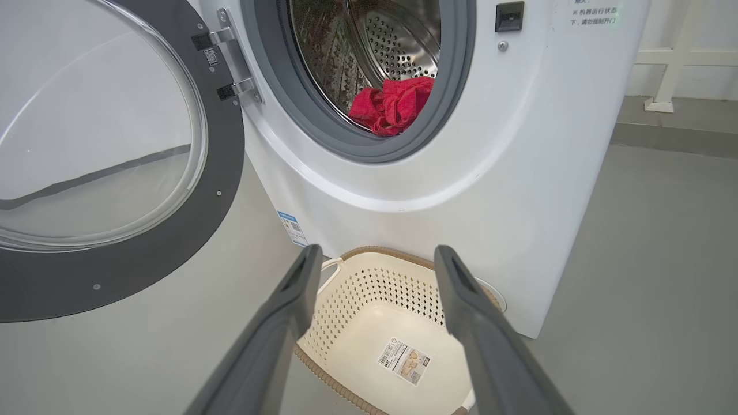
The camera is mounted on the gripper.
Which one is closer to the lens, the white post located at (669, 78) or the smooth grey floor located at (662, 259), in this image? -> smooth grey floor
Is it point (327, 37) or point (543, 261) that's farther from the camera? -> point (327, 37)
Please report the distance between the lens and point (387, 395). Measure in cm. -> 48.7
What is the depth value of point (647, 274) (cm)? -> 55.9
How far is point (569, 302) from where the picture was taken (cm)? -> 54.8
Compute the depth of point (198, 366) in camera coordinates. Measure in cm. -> 60.0
